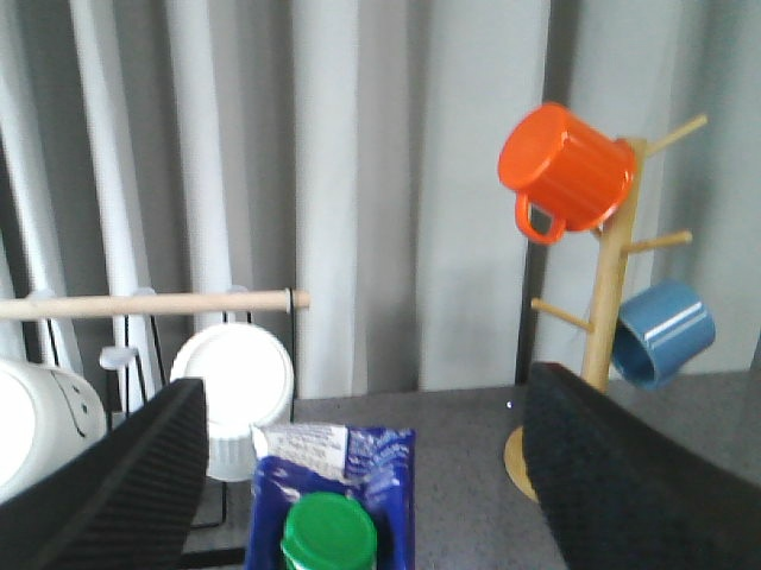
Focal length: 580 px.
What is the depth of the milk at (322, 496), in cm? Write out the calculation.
Actual size ≈ 5.6 cm
Opposite edges: (255, 496), (413, 496)
Size in the image = 413 - 255 = 158 px
Depth = focal length * actual size / size in the image = 580 * 5.6 / 158 = 20.6 cm
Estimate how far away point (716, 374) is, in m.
0.687
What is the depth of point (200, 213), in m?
0.538
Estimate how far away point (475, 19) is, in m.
0.526
